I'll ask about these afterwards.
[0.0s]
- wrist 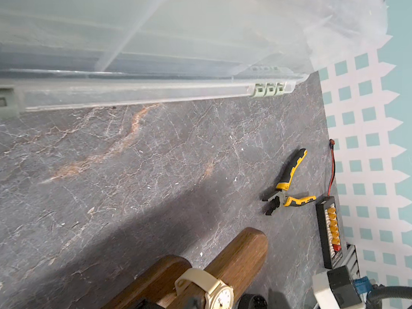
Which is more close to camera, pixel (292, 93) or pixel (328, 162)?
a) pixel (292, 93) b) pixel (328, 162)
a
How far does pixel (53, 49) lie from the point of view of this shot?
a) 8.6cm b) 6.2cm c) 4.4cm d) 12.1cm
d
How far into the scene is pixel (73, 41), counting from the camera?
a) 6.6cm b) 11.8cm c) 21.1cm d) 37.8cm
b
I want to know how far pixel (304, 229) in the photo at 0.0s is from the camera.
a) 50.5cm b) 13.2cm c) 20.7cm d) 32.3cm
a
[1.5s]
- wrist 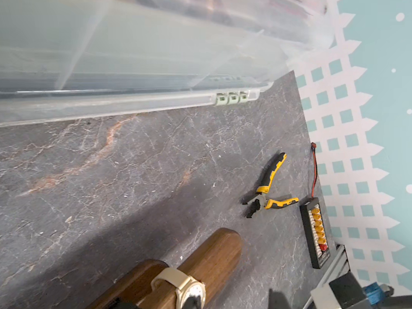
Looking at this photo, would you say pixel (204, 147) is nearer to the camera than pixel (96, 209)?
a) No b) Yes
a
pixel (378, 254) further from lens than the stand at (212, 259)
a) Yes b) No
a
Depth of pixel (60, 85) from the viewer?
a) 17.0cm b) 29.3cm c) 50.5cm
a
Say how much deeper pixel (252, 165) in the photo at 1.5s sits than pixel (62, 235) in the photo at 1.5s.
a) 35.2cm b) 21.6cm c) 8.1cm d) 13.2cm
b
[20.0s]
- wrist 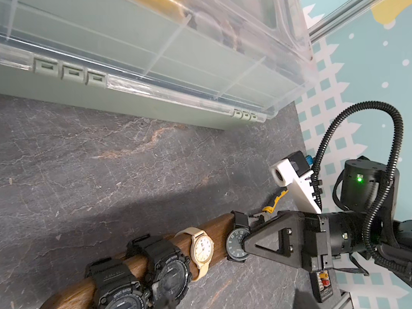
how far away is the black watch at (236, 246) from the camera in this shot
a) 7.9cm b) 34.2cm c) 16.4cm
b
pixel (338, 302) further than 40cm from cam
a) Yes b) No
a
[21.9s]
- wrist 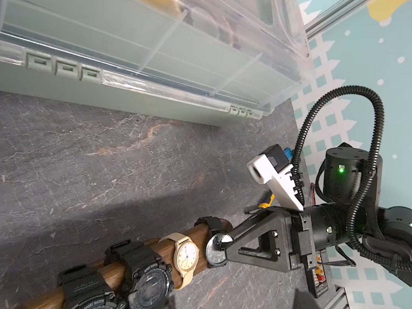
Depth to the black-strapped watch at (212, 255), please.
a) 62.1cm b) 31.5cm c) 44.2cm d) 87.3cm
b
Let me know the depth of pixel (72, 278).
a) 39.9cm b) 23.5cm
b
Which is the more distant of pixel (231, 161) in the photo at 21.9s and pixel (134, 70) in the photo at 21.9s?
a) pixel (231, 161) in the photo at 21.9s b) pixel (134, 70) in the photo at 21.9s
a
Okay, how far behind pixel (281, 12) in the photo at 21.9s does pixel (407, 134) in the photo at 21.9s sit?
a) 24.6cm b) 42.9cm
a
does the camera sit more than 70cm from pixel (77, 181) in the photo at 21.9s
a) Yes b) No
b
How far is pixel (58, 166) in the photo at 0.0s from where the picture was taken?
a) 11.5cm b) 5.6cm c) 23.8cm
c
